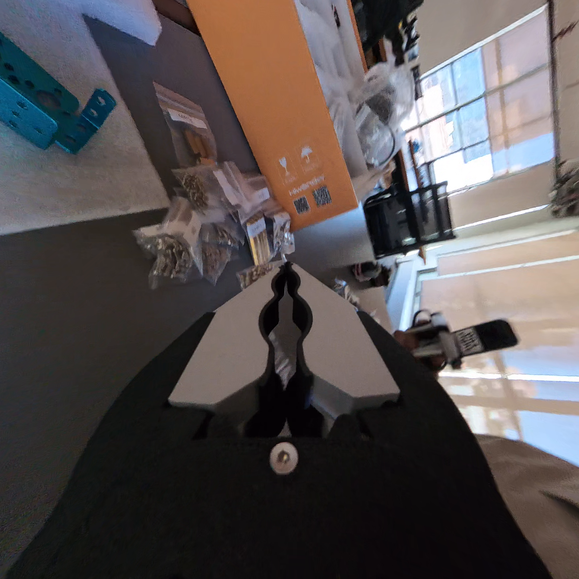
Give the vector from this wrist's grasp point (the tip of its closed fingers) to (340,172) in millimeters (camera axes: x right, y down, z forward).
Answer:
(47, -94, 73)

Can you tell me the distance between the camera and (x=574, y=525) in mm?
292

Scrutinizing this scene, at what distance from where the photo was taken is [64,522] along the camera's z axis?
0.04 meters

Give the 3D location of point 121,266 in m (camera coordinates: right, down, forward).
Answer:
(-0.094, -0.013, 0.137)

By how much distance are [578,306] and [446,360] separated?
342.0cm

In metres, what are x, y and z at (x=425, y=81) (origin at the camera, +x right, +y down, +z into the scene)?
(2.700, -4.129, 4.817)

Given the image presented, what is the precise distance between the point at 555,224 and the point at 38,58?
6587mm

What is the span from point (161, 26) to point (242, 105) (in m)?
0.07

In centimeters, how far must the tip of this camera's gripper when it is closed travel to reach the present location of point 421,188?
215.1

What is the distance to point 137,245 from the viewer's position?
14.5 cm

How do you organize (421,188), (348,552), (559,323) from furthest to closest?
(559,323) → (421,188) → (348,552)

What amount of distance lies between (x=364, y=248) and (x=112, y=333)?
517 millimetres

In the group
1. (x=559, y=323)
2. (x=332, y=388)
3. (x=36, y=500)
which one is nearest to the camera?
(x=332, y=388)

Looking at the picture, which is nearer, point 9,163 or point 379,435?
point 379,435

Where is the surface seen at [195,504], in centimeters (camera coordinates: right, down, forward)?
(-1.7, 3.8, 4.3)

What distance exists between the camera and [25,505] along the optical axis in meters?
0.10

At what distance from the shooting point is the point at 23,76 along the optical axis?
109 mm

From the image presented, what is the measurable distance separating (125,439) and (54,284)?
0.10 metres

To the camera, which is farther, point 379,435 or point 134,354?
point 134,354

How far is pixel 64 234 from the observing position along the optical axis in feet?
0.39

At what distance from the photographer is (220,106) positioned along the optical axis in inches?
8.86

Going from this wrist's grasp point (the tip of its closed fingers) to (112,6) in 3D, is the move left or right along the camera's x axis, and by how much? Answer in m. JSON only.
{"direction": "left", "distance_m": 0.103}

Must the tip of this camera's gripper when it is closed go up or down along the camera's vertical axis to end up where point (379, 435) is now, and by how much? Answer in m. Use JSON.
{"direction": "down", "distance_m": 0.049}

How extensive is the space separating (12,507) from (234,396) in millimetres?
109

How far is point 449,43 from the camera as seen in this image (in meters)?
4.40

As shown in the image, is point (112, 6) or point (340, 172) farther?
point (340, 172)

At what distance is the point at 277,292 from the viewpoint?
11.5 cm
